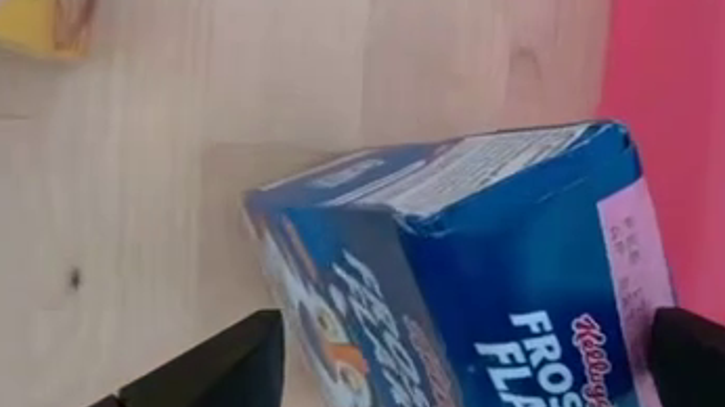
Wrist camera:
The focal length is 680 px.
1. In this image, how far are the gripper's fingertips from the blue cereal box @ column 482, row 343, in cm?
1.4 cm
